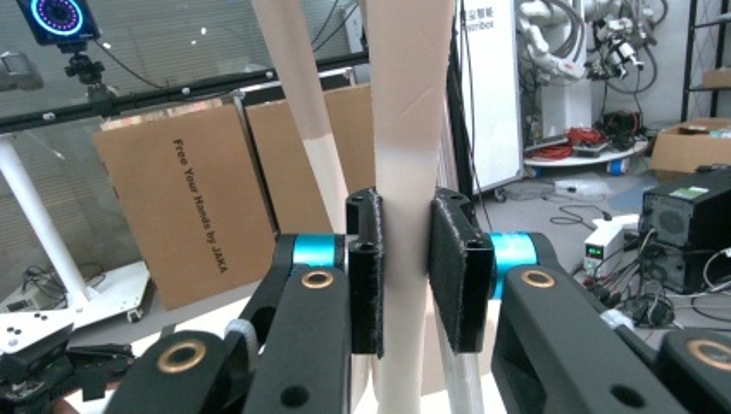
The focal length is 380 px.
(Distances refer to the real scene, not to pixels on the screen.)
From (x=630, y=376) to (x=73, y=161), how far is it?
2910mm

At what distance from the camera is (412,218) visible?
96 mm

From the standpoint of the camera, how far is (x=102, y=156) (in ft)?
5.64

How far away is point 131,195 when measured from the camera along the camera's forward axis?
5.884ft

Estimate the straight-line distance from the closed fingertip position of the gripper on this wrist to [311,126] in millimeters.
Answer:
80

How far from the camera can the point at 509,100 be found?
7.819 feet

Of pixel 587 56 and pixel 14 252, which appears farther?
pixel 587 56

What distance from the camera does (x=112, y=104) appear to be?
3.475 feet

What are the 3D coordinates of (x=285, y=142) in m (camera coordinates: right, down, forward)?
(-0.421, -0.333, 1.961)

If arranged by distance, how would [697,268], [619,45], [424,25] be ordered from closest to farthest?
[424,25] → [697,268] → [619,45]

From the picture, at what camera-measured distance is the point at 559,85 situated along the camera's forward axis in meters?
2.60

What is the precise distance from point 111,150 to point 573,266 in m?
2.17

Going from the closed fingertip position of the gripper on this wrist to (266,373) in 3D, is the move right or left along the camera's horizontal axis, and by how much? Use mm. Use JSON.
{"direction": "left", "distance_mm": 22}

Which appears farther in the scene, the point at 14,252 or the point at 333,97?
the point at 14,252

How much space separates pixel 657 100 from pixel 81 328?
3.86 metres

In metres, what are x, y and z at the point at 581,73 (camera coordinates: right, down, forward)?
(1.412, -0.868, 2.435)

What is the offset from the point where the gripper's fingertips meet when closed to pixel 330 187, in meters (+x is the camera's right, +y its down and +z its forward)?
(-0.026, -0.016, 0.068)

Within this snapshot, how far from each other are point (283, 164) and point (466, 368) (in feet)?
6.19

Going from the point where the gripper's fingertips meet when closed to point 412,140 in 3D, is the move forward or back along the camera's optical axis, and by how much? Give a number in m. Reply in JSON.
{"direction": "back", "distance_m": 0.024}

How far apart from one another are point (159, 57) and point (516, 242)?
3033 millimetres

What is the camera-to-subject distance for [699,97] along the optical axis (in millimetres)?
2395

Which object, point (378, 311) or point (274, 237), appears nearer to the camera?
point (378, 311)

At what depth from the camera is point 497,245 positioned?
0.08m

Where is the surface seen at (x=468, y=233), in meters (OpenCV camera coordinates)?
(0.022, 0.006, 0.081)

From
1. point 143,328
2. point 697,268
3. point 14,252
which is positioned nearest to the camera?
point 697,268

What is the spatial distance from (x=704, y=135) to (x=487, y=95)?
115.0 centimetres

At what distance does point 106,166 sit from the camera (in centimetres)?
173.3
